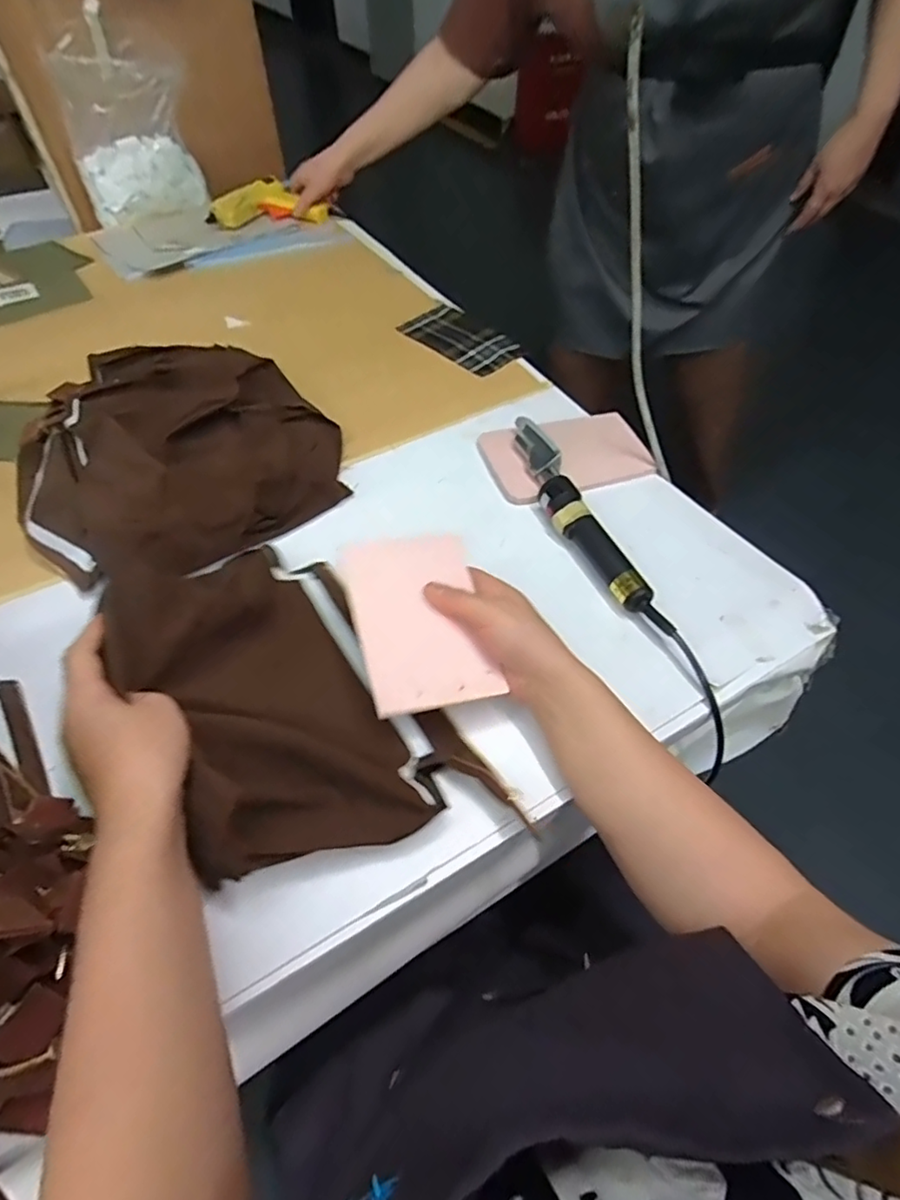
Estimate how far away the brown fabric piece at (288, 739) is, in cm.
45.7
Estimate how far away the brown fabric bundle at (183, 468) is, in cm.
63.5
